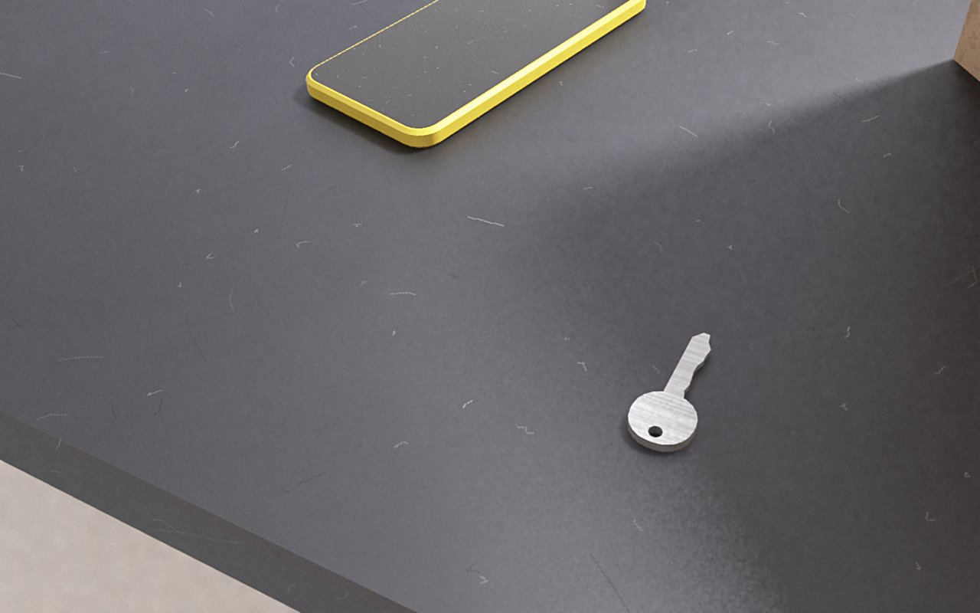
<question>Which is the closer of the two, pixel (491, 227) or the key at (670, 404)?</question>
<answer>key at (670, 404)</answer>
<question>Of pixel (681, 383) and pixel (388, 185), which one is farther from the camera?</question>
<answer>pixel (388, 185)</answer>
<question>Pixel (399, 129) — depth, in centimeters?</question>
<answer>37.0</answer>
